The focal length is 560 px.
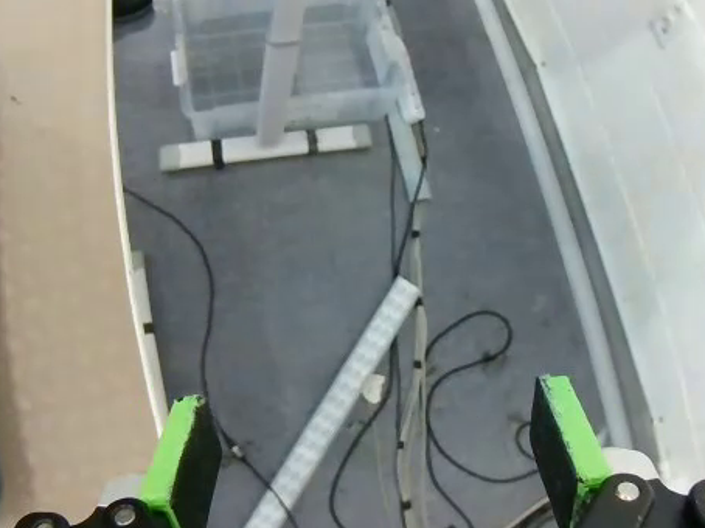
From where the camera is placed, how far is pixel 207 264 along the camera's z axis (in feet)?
3.979

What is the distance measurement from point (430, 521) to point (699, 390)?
665 millimetres

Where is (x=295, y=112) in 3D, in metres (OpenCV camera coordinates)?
(-0.134, -0.347, 1.266)

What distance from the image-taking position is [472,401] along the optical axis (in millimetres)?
1235

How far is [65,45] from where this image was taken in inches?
14.11

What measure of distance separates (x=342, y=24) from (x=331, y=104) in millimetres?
323

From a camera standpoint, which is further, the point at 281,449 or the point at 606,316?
the point at 606,316

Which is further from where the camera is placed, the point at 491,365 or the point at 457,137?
the point at 457,137

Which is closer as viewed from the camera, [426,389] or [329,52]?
[426,389]

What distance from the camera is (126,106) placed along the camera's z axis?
1283mm

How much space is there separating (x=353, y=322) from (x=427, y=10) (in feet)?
3.086

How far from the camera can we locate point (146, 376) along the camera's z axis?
31.2 cm

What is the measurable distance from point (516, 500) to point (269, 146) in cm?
100.5

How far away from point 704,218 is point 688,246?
0.078m

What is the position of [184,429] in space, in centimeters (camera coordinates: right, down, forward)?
(-3.7, 3.6, 11.7)

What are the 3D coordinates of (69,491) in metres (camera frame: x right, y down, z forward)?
(-0.168, 0.132, 0.284)

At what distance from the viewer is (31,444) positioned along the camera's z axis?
0.287m

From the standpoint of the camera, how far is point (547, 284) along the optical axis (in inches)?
53.33

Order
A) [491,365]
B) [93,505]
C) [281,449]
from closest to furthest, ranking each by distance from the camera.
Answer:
1. [93,505]
2. [281,449]
3. [491,365]

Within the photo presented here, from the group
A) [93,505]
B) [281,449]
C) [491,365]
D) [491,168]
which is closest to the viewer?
[93,505]

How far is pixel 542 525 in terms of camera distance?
1.187m

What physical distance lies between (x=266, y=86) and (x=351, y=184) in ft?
1.173

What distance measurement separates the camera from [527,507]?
119.2cm
